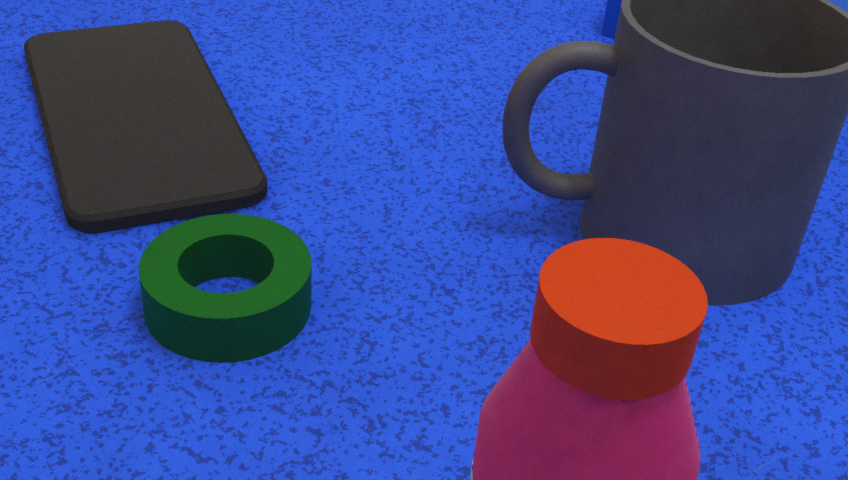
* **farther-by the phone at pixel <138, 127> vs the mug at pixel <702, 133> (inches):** 3.7
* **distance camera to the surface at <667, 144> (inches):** 13.9
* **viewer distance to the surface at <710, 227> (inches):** 14.3
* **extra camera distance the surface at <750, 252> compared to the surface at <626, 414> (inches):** 7.3
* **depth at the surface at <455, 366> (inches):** 13.8
